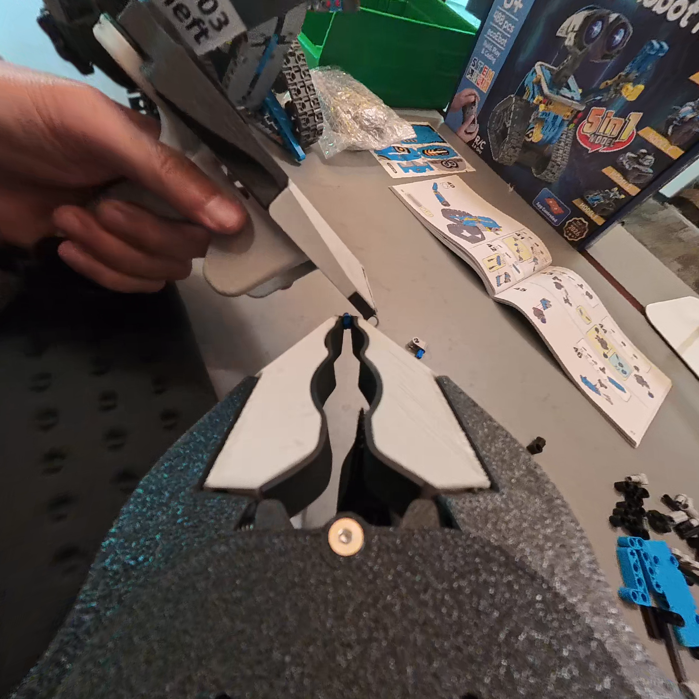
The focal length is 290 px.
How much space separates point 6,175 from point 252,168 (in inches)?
4.16

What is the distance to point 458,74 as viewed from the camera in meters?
0.49

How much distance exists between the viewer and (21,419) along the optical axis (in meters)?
0.14

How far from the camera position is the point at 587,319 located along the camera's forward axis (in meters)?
0.32

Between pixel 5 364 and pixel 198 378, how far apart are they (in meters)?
0.09

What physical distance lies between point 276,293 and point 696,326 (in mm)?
546

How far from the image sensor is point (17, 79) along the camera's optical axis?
0.10 metres

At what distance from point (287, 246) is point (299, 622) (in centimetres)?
12.4

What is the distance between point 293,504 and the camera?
7.2 cm

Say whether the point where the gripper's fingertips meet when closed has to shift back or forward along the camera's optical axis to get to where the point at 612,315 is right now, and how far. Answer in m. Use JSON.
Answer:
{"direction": "forward", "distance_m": 0.208}

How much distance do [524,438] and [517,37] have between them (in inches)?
19.73

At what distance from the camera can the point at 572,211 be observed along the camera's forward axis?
0.40m

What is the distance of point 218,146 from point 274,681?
142mm

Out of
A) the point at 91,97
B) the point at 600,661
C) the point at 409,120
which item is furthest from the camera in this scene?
the point at 409,120

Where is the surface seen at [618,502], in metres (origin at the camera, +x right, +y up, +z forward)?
(0.208, -0.119, 0.227)

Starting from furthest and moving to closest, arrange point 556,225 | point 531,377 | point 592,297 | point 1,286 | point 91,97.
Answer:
point 556,225 > point 592,297 > point 531,377 > point 1,286 > point 91,97

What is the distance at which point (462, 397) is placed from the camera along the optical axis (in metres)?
0.09

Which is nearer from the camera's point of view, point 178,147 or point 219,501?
point 219,501

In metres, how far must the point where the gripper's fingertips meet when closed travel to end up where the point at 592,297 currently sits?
0.34

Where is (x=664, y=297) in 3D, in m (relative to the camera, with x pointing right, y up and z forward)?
(0.447, 0.074, 0.417)

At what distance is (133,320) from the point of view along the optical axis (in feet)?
0.58

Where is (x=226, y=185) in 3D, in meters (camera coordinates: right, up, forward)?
(-0.052, 0.070, 0.125)

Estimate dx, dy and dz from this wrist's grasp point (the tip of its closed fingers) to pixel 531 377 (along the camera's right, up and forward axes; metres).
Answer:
(0.169, -0.041, 0.119)

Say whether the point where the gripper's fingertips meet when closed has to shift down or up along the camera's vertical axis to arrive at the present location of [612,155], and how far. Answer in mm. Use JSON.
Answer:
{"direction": "up", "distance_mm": 213}

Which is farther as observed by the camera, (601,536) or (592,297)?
(592,297)

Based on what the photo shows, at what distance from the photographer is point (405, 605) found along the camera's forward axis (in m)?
0.04
